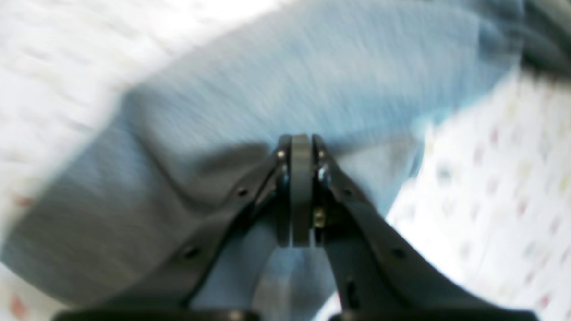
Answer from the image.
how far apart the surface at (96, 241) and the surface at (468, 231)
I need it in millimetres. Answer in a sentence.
The 3D distance between the surface at (96, 241) and the surface at (468, 231) comes to 207 millimetres.

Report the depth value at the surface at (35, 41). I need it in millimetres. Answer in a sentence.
From the lens, the surface at (35, 41) is about 197 millimetres away.

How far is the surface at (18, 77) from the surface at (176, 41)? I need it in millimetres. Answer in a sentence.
The actual distance between the surface at (18, 77) and the surface at (176, 41) is close to 109 millimetres.

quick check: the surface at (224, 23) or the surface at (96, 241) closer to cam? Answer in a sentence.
Between the surface at (224, 23) and the surface at (96, 241), the one that comes first in depth is the surface at (96, 241).

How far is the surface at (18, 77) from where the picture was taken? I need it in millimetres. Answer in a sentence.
Looking through the camera, the surface at (18, 77) is about 186 millimetres away.

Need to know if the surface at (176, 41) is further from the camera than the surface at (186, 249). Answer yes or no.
Yes.

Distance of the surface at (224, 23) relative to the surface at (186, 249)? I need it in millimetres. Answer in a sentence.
The real-world distance between the surface at (186, 249) and the surface at (224, 23) is approximately 180 millimetres.

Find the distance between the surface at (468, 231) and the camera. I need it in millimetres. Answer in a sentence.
The surface at (468, 231) appears at a camera distance of 144 millimetres.

